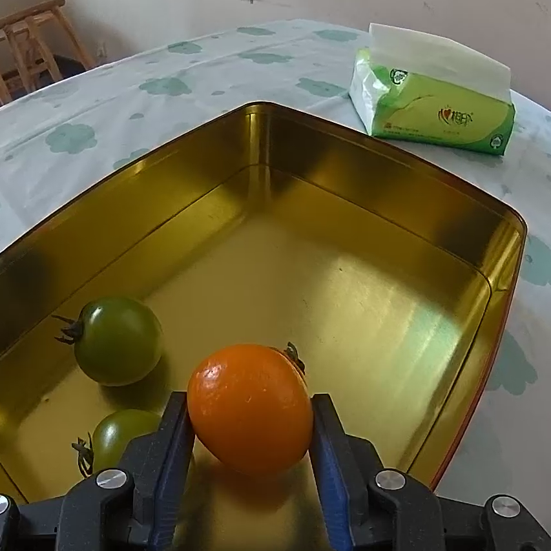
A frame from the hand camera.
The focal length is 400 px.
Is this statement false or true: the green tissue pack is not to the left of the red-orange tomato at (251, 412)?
true
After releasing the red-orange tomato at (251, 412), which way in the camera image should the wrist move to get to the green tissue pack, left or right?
right
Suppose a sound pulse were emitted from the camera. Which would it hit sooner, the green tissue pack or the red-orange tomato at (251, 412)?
the red-orange tomato
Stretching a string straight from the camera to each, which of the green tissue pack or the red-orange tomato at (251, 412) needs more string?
the green tissue pack
